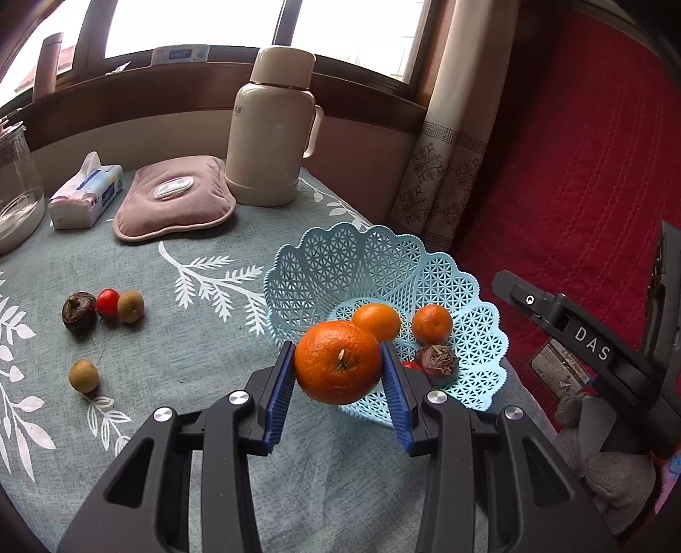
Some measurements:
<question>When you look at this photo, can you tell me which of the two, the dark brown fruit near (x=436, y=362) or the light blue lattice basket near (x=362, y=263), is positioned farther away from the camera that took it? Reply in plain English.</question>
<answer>The farther one is the light blue lattice basket.</answer>
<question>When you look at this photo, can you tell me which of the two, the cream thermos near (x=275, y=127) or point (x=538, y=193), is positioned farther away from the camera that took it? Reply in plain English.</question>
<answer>The farther one is point (x=538, y=193).</answer>
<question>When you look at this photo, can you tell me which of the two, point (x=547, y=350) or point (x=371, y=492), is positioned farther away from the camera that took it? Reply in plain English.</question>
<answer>The farther one is point (x=547, y=350).</answer>
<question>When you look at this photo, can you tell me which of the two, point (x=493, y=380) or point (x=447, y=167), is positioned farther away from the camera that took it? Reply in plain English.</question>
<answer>The farther one is point (x=447, y=167).</answer>
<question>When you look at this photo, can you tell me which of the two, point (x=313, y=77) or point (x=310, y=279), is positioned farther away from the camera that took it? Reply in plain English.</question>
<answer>The farther one is point (x=313, y=77).</answer>
